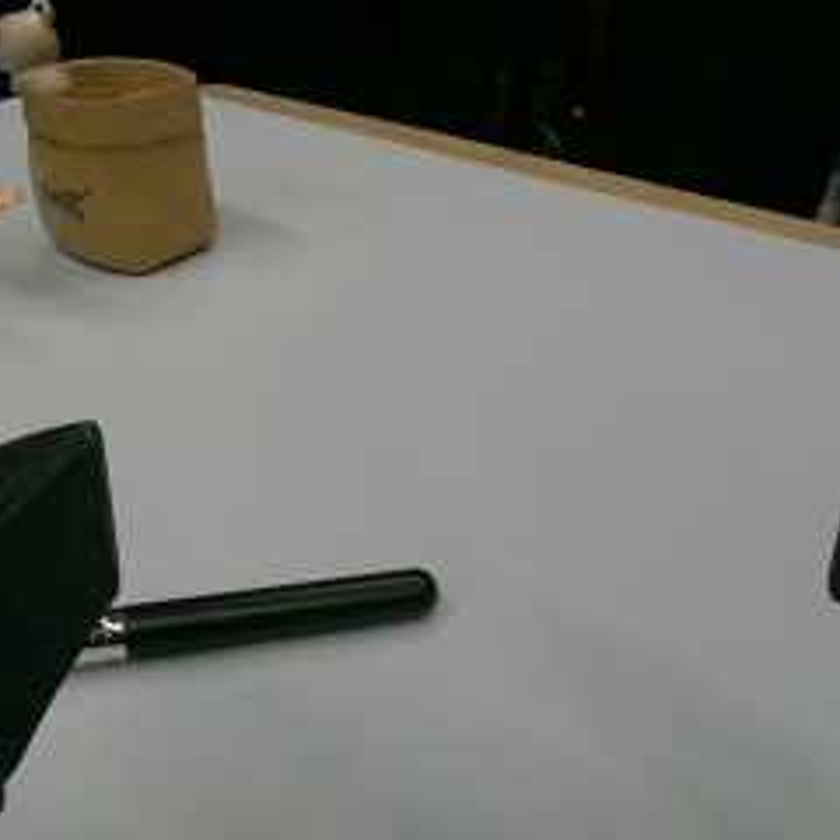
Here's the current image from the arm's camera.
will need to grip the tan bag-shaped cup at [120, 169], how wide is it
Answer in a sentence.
The breadth of the tan bag-shaped cup at [120, 169] is about 77 millimeters.
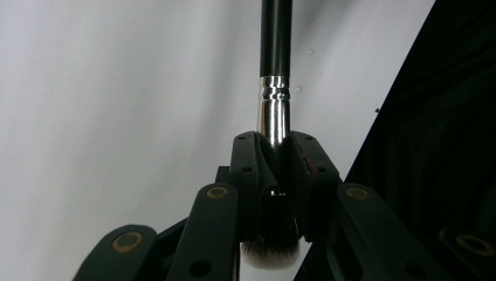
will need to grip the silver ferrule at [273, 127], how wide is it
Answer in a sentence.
The breadth of the silver ferrule at [273, 127] is about 10 millimeters.
